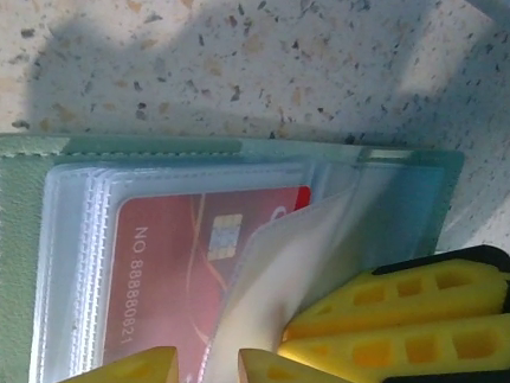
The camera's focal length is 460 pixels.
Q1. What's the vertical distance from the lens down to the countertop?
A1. 8.7 centimetres

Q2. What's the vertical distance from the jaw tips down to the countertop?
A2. 2.8 centimetres

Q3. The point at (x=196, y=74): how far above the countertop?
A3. 0.0 centimetres

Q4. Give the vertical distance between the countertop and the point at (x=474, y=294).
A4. 4.0 centimetres

